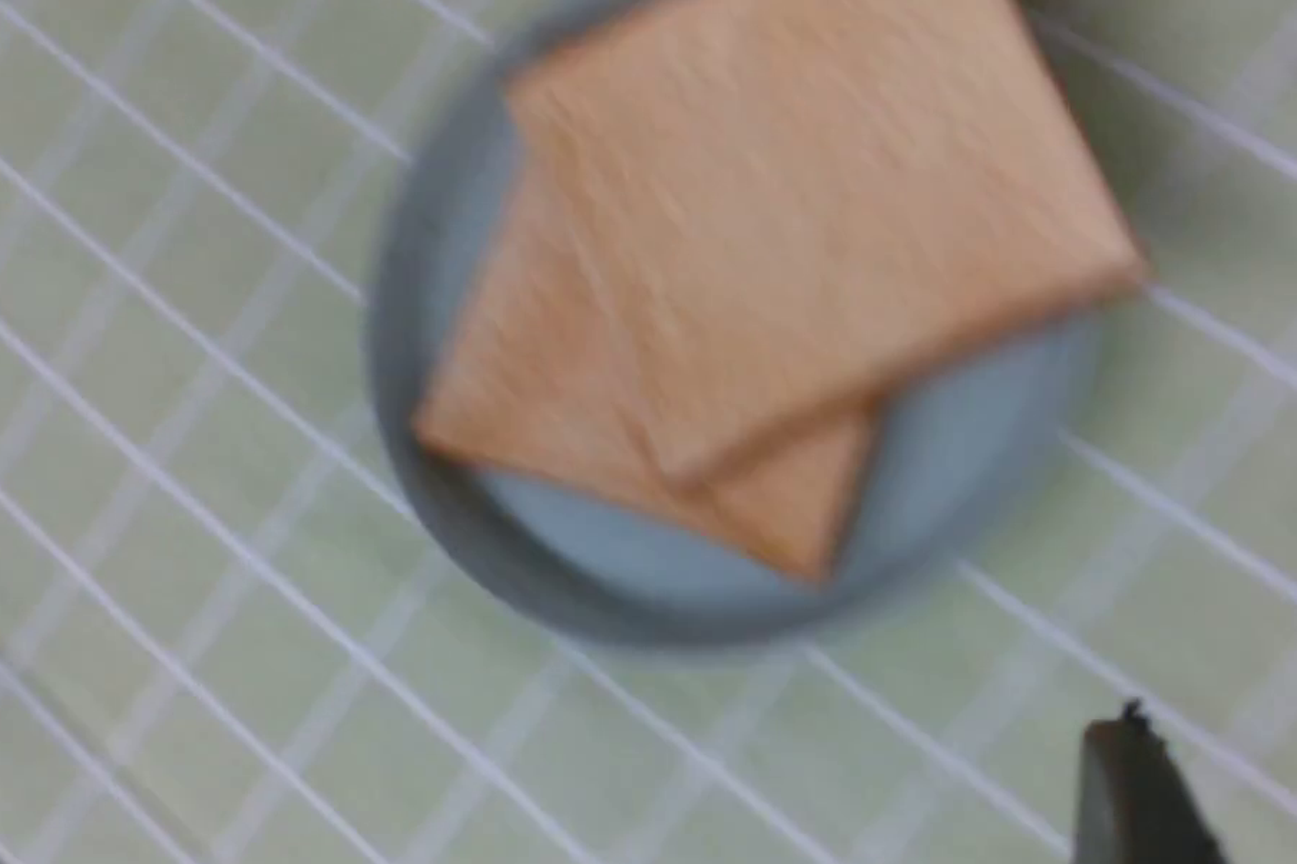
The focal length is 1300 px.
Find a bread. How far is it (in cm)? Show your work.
Position in the image: (803, 122)
Edges: (600, 276), (1047, 70)
Size in the image = sqrt((1047 - 600)**2 + (276 - 70)**2) = 492 px
True size ~ 11.1 cm
Depth = focal length * true size / size in the image = 1300 * 11.1 / 492 = 29.3 cm
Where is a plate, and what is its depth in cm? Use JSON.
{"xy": [612, 576], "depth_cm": 34.0}
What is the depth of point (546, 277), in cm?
33.3
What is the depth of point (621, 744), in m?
0.338
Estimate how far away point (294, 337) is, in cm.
37.9
